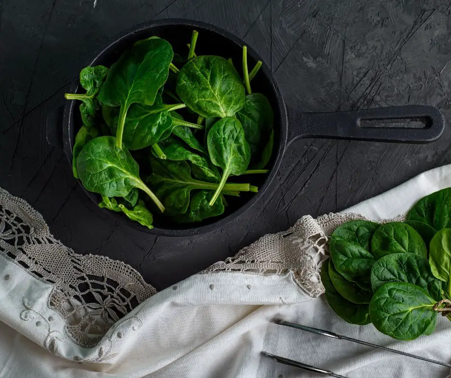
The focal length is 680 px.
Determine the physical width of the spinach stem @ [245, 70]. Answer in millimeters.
5 mm
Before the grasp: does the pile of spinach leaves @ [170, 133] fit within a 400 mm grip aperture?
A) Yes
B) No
A)
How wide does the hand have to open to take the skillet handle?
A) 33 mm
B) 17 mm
A)
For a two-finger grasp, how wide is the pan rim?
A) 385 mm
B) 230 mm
B)
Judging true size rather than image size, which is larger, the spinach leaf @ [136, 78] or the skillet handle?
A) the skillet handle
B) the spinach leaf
A)
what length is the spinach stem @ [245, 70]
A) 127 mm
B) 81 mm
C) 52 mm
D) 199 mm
C)
